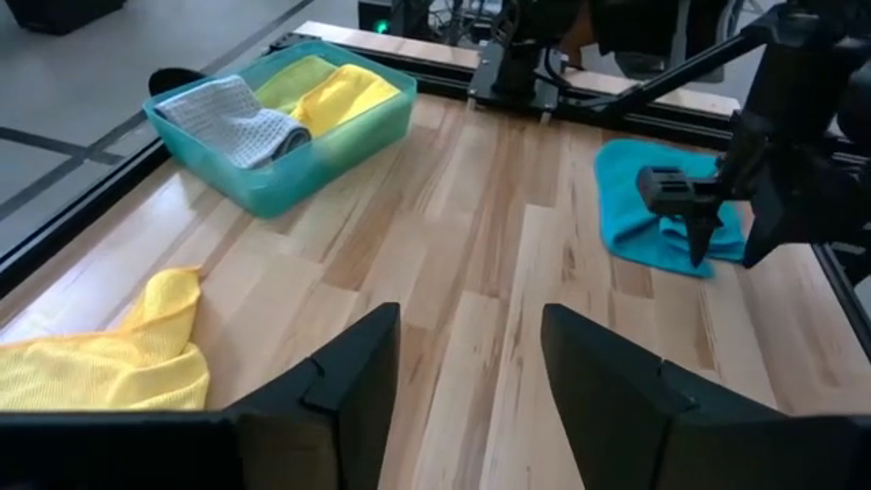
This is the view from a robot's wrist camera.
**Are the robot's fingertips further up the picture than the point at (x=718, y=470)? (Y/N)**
Y

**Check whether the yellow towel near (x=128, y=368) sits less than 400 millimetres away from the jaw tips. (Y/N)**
Y

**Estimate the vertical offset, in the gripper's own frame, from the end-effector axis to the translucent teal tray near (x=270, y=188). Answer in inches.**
down by 1.4

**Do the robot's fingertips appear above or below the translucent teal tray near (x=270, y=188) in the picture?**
below

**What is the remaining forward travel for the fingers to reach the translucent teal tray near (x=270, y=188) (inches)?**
12.7

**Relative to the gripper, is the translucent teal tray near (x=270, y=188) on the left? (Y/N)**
Y

